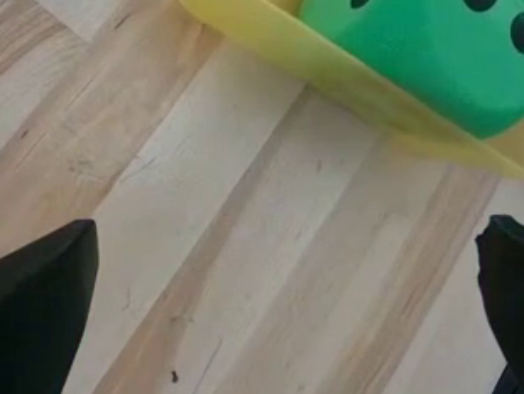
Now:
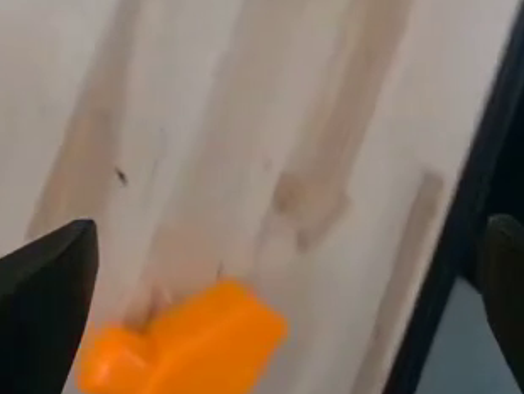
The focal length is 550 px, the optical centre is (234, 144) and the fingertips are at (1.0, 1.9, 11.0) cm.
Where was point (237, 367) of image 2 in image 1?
out of view
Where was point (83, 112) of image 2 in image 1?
[156, 316]
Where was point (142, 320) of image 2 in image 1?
out of view
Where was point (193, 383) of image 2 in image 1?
out of view
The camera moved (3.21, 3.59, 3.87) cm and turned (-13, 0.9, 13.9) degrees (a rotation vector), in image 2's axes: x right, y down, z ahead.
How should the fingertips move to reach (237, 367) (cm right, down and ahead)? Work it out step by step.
In image 1: out of view, so can't triangulate
Depth ≈ 20.9 cm
Right of the camera = (x − centre x) × depth ÷ focal length = (237 − 234) × 20.9 ÷ 550 = 0.1 cm
Down from the camera = (y − centre y) × depth ÷ focal length = (367 − 144) × 20.9 ÷ 550 = 8.5 cm
From the fingertips = (right, down, depth) − fingertips = (0.1, 8.5, 20.9) − (1.0, 1.9, 11.0) = (-0.9, 6.6, 9.9) cm
Would closing now pinch that exact spot? no
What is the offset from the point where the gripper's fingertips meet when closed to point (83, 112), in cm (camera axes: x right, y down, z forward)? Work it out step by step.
In image 1: (156, 316)
Lens distortion: small
Without the rotation = (156, 316) rotated by (13, -0.9, -13.9) degrees = (178, 201)
Shift in x = 178 − 83 = 95 px
Pixels from centre = 178 − 234 = -56 px
Depth = (focal length × move right − pixels from centre × move ahead) ÷ shift = (550 × 3.21 − (-56) × 3.87) ÷ 95 = (1765.5 − (-216.72)) ÷ 95 = 1982.22 ÷ 95 = 20.9 cm
Right of the camera = (x − centre x) × depth ÷ focal length = (83 − 234) × 20.9 ÷ 550 = -5.7 cm
Down from the camera = (y − centre y) × depth ÷ focal length = (112 − 144) × 20.9 ÷ 550 = -1.2 cm
From the fingertips = (right, down, depth) − fingertips = (-5.7, -1.2, 20.9) − (1.0, 1.9, 11.0) = (-6.7, -3.1, 9.9) cm
Would closing now pinch that exact spot? no
